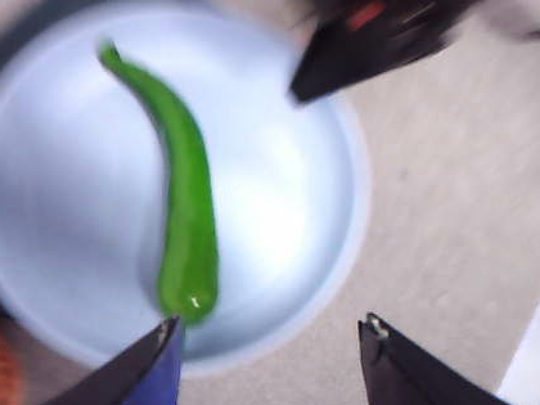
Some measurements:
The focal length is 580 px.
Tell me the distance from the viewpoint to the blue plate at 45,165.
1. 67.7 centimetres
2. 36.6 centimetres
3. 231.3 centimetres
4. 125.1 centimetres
2
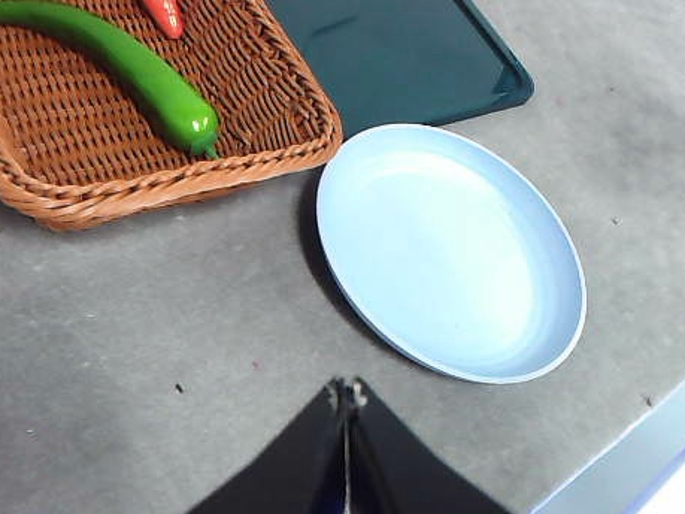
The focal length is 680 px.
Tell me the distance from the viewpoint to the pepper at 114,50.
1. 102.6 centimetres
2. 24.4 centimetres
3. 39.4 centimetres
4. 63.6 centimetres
3
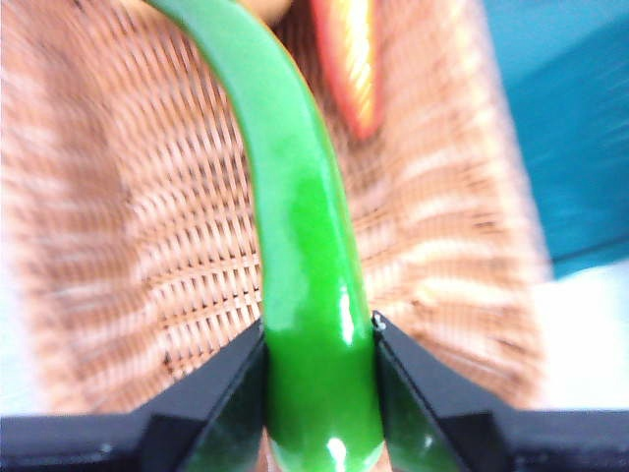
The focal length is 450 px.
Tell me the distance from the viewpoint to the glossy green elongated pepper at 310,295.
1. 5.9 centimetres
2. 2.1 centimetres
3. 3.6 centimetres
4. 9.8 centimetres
4
